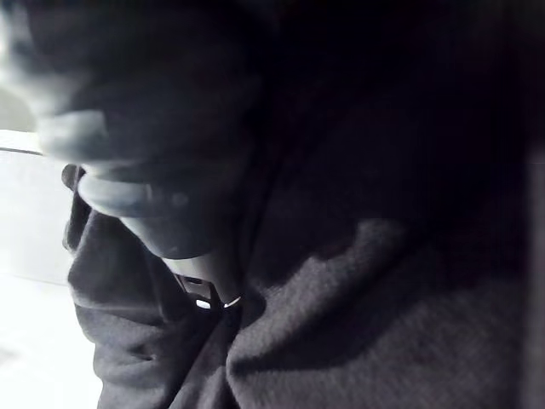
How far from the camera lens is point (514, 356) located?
0.094 metres

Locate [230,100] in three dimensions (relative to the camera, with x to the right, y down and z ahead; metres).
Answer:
(-0.009, -0.028, 0.063)

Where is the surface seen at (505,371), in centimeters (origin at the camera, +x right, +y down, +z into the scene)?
(8.9, 5.9, 9.3)

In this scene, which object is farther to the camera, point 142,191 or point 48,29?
point 142,191

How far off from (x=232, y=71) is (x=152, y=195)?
0.037m

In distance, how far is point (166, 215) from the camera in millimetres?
71

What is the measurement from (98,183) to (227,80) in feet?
0.133

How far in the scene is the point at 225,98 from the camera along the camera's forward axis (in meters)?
0.062

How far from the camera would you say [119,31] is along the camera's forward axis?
0.147ft

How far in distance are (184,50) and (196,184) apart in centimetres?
3.1

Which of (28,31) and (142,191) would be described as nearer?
(28,31)

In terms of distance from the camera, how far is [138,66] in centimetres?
4.9

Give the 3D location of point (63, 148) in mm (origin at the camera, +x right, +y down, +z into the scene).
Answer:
(-44, -14, 56)

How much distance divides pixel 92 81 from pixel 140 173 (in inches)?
0.82

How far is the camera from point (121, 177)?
0.063m

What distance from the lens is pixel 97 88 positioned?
0.161 feet

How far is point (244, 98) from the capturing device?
6.6 cm

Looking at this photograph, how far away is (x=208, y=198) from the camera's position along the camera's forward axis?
0.075m

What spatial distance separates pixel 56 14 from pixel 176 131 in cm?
2.7
